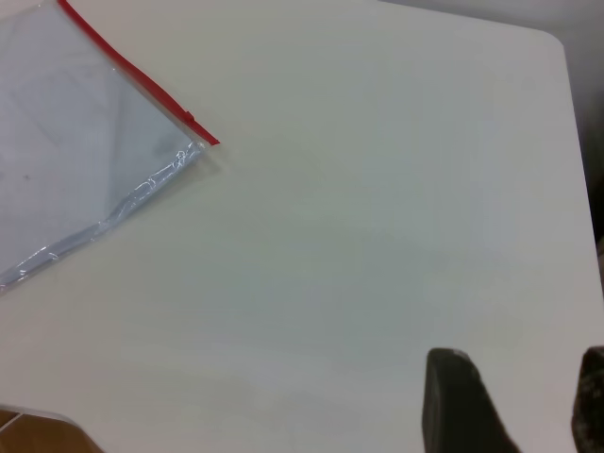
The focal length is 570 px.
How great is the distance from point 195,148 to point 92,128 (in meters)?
0.109

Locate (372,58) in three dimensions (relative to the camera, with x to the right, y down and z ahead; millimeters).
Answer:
(90, -207, 688)

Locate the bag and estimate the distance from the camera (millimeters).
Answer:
(76, 160), 572 millimeters

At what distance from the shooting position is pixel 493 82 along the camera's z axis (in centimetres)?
68.3

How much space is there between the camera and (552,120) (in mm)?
658

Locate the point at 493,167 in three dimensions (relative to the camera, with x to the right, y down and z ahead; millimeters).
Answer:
(209, -68, 615)

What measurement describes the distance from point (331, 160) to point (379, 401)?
25.1 centimetres

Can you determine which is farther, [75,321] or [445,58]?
[445,58]

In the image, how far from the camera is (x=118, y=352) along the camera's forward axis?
1.568 ft

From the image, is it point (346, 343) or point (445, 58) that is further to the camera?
point (445, 58)

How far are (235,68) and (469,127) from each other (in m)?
0.273

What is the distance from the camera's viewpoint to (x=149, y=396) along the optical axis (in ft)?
1.514

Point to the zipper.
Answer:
(133, 76)

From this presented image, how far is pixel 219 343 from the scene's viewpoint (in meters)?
0.489

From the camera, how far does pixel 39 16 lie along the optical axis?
0.673m

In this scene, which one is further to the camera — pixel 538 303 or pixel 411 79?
pixel 411 79

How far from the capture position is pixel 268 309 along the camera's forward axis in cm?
50.9

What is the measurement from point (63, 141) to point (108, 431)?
11.64 inches

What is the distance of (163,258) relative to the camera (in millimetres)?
526
